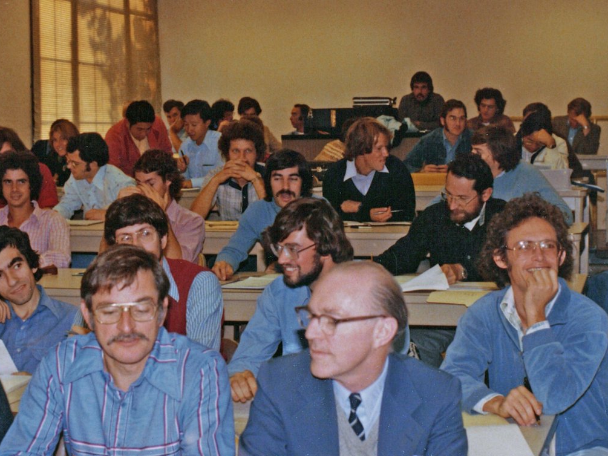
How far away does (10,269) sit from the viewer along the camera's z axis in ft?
9.88

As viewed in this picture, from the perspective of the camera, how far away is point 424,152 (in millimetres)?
7089

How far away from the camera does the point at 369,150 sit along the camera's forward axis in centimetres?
506

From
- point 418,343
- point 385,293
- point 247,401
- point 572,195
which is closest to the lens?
point 385,293

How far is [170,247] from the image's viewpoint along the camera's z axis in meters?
3.69

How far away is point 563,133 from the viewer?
32.7ft

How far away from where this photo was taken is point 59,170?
7580 millimetres

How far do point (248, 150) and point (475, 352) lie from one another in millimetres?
3253

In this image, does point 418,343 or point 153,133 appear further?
point 153,133

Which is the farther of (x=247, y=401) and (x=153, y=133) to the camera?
(x=153, y=133)

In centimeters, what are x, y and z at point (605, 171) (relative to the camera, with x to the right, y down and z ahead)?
(314, -59, 859)

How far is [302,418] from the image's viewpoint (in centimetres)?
165

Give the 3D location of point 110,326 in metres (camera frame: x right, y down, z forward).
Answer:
(-0.43, 0.22, 1.85)

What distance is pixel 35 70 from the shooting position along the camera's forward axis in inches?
363

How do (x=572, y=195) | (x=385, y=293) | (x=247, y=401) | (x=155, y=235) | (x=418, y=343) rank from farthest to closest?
(x=572, y=195) > (x=418, y=343) > (x=155, y=235) > (x=247, y=401) > (x=385, y=293)

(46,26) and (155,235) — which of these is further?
(46,26)

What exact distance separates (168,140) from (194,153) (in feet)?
3.70

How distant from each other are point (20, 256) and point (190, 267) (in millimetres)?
702

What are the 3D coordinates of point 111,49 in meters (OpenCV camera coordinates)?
(-2.50, -2.31, 10.78)

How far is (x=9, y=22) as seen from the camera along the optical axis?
879cm

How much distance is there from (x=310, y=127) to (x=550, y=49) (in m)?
4.42

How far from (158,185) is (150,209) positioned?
5.61 feet

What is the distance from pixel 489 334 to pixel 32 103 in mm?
7948
